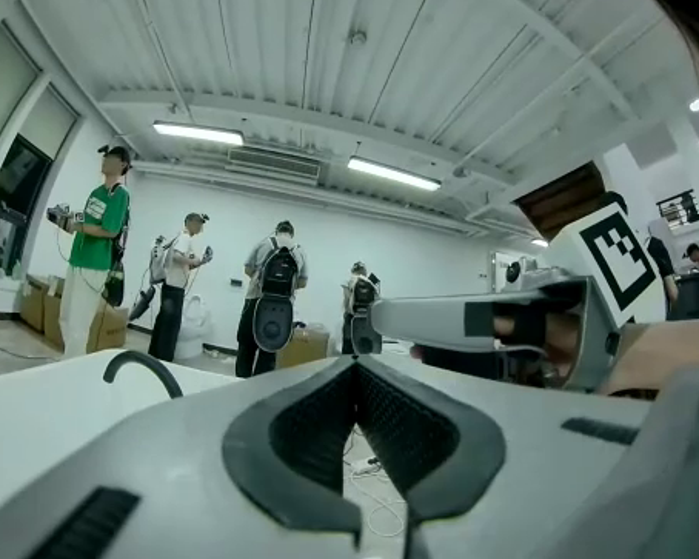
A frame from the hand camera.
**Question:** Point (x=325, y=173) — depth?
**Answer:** 3.384 m

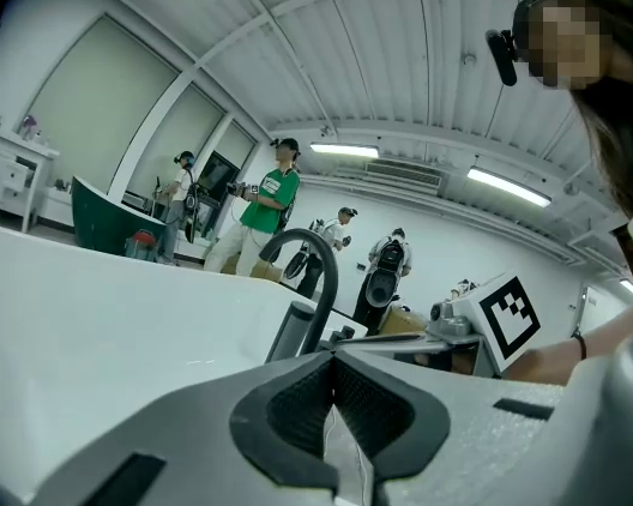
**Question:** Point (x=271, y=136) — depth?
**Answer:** 3.289 m

